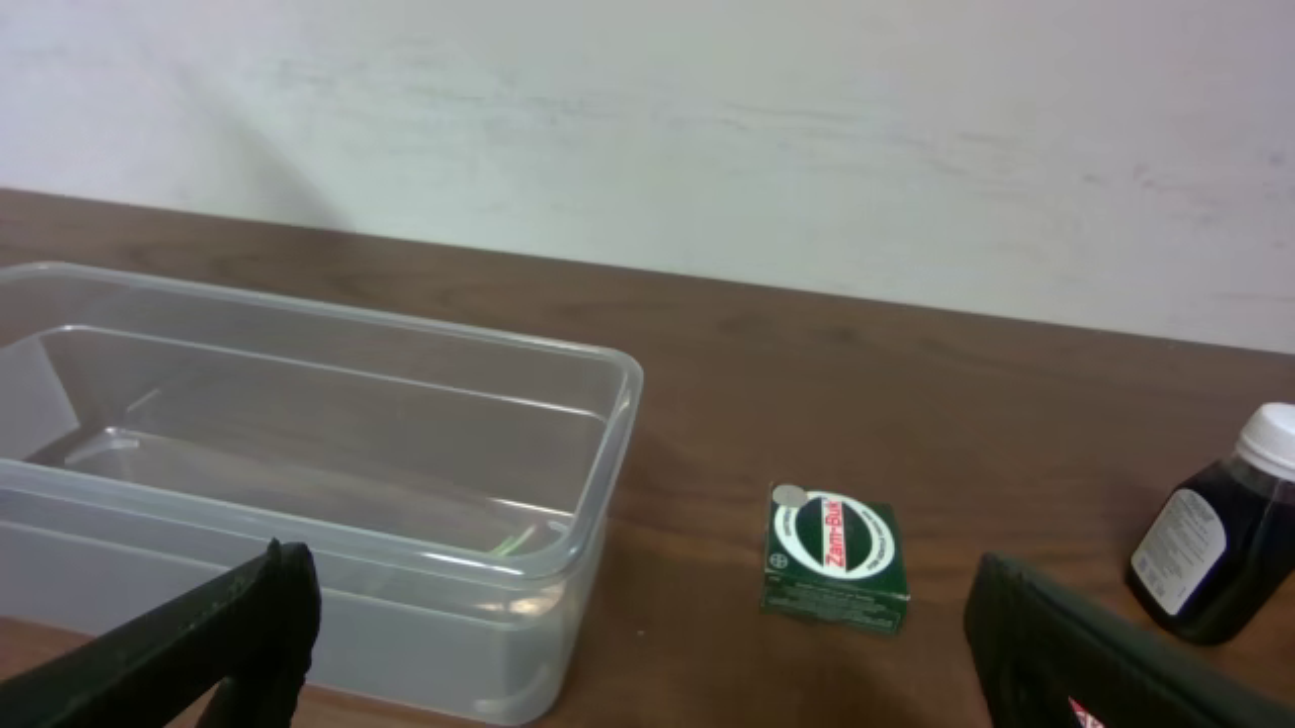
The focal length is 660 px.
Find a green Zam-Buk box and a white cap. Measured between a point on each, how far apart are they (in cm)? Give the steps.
Green Zam-Buk box: at (834, 559), depth ≈ 29.5 cm
White cap: at (1265, 445), depth ≈ 26.6 cm
Offset across the image ≈ 17.7 cm
Depth offset = 29.5 − 26.6 = 2.9 cm
Distance = √(offset across the image² + depth offset²) = √(17.7² + 2.9²) = 17.9 cm
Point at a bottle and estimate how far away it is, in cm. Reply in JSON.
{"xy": [1211, 563], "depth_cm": 28.3}
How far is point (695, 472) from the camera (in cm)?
37.9
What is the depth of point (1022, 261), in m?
0.563
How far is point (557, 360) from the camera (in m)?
0.309
